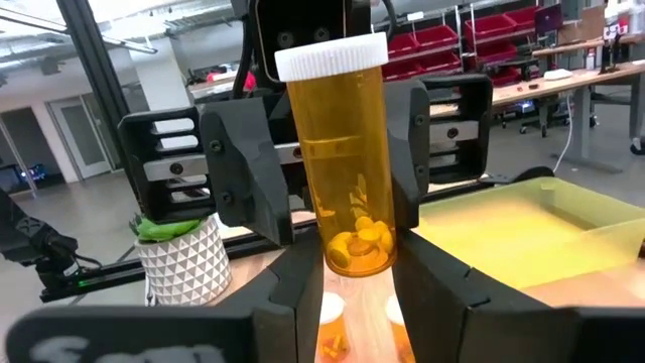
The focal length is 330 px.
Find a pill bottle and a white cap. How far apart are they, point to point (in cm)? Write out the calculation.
Pill bottle: at (328, 70), depth ≈ 7.4 cm
White cap: at (348, 54), depth ≈ 7.3 cm
Difference across the image ≈ 0.6 cm
Depth difference = 7.4 - 7.3 = 0.1 cm
Distance = √(difference across the image² + depth difference²) = √(0.6² + 0.1²) = 0.6 cm
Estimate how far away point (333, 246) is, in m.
0.092
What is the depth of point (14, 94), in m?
4.590
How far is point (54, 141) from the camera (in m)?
4.860
